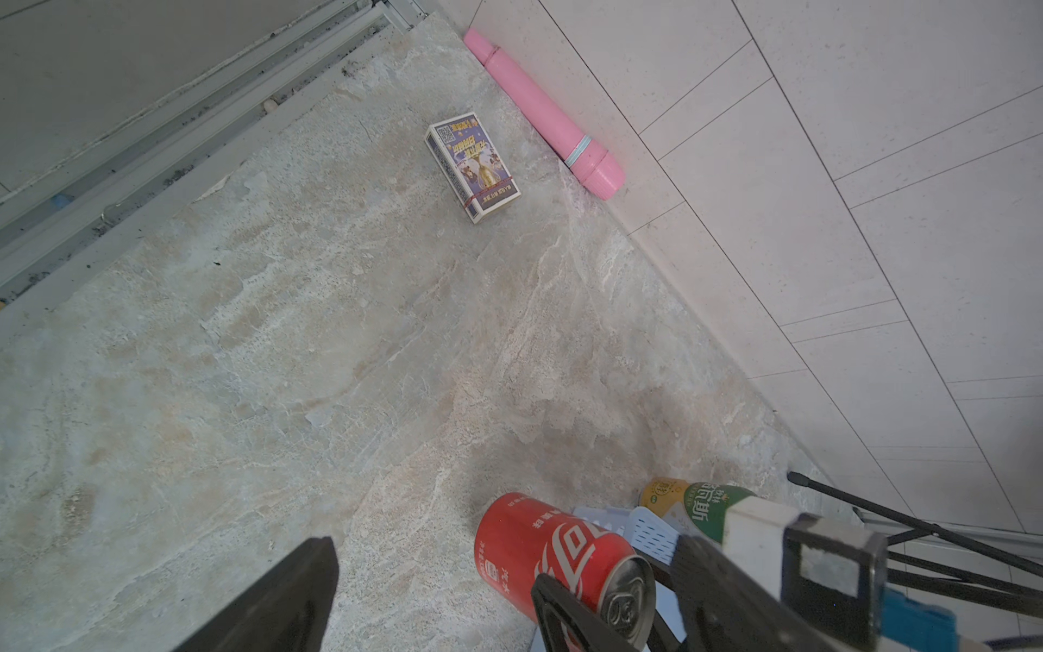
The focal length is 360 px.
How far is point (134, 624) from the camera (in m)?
0.19
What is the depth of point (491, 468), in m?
0.32
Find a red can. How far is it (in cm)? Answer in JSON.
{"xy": [530, 539], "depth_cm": 24.0}
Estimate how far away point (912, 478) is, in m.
0.61
